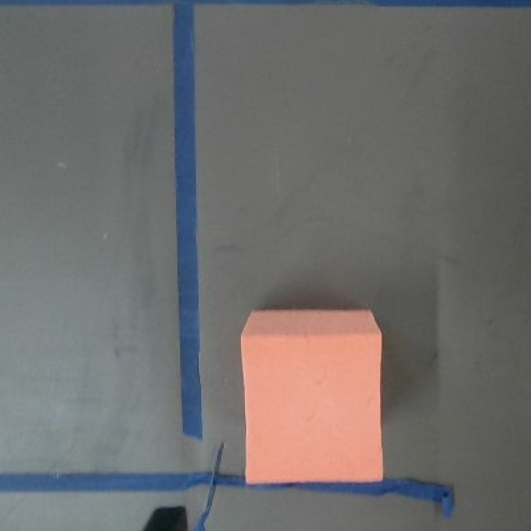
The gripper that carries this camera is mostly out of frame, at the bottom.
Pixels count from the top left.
What is the remaining forward travel for the fingers to reach the orange block (meters)?
Answer:
0.091 metres.
Does the orange block appear on the left or right relative to the tool tip?
Answer:
Left.
To aim at the orange block, must I shift up or down in what my camera sees?
Answer:
Up.
